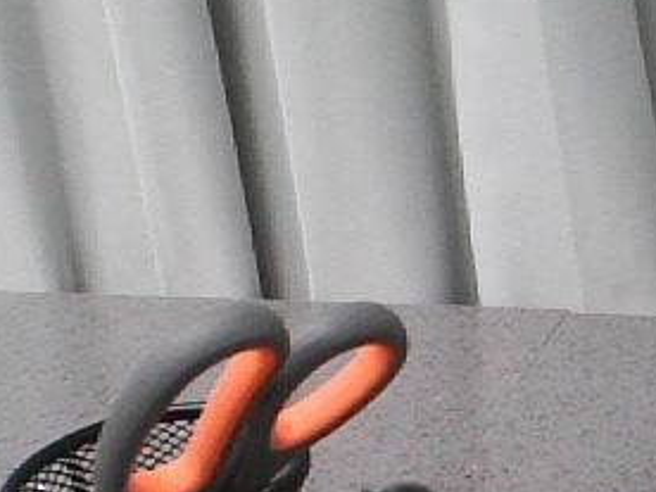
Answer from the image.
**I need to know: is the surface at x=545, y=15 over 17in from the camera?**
Yes

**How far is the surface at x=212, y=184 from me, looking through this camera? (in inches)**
Approx. 30.7in

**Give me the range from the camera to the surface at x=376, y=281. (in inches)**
Approx. 29.6in

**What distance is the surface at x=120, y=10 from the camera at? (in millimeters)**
Approx. 752mm

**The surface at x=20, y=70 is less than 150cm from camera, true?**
Yes

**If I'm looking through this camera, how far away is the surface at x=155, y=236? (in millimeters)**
Approx. 803mm

